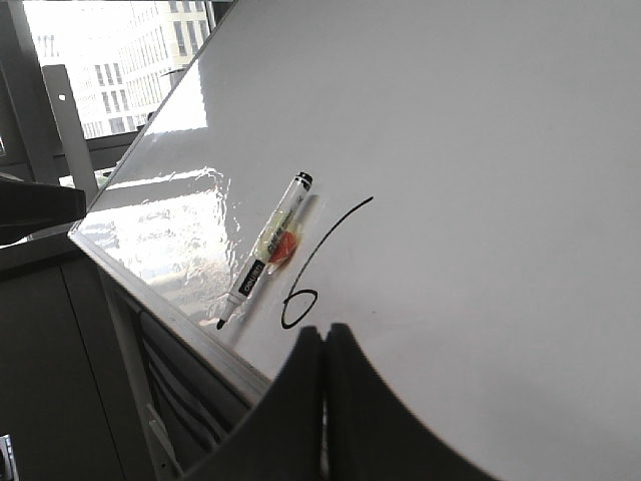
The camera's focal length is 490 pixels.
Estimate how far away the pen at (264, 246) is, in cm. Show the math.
Actual size: about 14.3 cm
Opposite edges: (219, 329), (305, 173)
Size in pixels = sqrt((305 - 219)^2 + (329 - 173)^2) = 178 px
Depth = focal length * actual size / size in pixels = 490 * 14.3 / 178 = 39.4 cm
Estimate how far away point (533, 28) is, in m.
0.336
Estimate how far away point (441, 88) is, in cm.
37.1
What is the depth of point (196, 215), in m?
0.558
